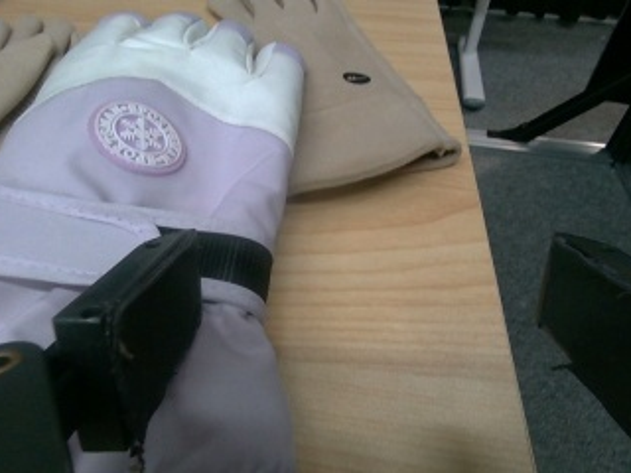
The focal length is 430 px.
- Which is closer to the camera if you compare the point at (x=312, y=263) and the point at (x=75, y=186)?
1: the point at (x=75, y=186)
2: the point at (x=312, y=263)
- 1: the point at (x=75, y=186)
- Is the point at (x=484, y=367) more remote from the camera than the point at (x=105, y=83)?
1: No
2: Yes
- 1: No
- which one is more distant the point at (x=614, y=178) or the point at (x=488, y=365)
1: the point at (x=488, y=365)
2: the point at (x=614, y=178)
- 2: the point at (x=614, y=178)
